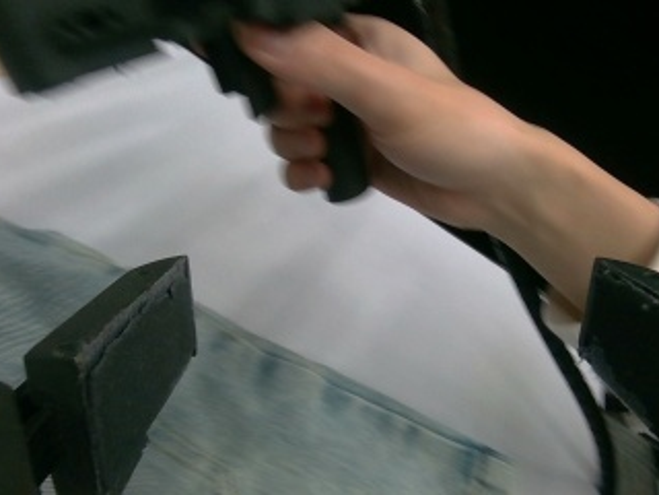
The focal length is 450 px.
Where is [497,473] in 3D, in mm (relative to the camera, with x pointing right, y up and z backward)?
(103, -139, -269)

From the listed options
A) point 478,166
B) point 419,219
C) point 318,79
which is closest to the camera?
point 318,79

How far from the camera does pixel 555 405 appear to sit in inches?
12.75

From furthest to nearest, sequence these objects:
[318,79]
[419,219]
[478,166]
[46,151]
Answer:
[419,219], [46,151], [478,166], [318,79]

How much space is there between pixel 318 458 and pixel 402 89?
0.613ft

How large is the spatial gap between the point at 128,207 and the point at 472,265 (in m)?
0.28

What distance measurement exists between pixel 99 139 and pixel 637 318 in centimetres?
33.6

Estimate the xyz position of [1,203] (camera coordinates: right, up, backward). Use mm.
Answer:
(-185, 25, -258)

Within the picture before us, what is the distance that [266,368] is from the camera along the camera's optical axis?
0.26m

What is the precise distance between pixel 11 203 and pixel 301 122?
19.1 cm

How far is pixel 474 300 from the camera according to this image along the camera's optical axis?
1.191 ft

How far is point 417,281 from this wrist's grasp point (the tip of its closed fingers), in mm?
244

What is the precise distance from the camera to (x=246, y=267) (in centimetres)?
29.5

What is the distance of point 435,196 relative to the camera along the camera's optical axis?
0.623 feet

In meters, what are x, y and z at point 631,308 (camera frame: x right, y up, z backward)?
(0.055, -0.011, -0.078)

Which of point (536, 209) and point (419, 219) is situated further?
point (419, 219)

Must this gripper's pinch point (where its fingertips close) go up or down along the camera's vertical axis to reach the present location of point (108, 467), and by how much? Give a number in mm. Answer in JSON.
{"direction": "down", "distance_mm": 24}

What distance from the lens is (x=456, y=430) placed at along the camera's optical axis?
0.911 ft

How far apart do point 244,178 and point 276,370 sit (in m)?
0.16

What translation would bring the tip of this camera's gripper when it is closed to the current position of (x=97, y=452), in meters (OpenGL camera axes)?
(-0.046, -0.020, 0.052)

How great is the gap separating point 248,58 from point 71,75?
50 millimetres

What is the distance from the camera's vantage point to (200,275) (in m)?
0.28

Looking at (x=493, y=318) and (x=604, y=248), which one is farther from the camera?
(x=493, y=318)

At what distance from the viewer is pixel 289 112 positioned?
17.2 cm

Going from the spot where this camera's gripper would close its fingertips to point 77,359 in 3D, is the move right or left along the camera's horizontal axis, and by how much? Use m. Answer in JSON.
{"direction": "left", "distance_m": 0.046}

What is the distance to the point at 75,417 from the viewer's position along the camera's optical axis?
59 mm

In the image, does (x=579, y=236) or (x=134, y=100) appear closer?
(x=579, y=236)
